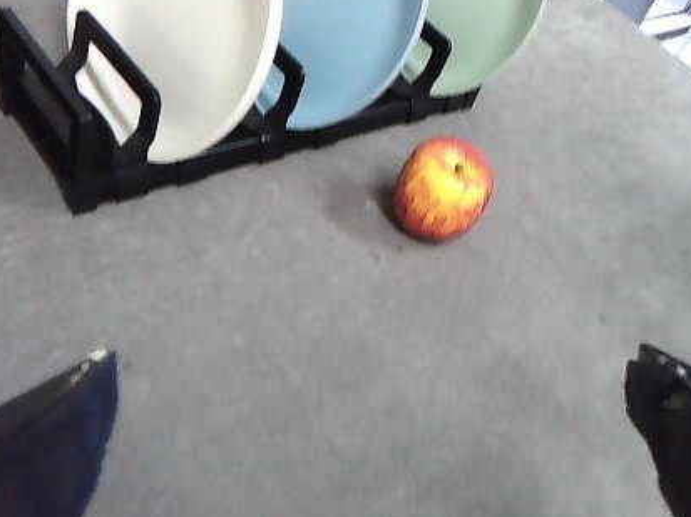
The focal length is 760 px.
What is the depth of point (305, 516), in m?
0.396
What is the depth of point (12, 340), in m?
0.414
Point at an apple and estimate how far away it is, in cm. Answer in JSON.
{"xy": [444, 184], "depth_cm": 54.6}
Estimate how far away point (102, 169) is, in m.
0.493
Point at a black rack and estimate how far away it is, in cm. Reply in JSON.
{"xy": [99, 169], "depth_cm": 49.1}
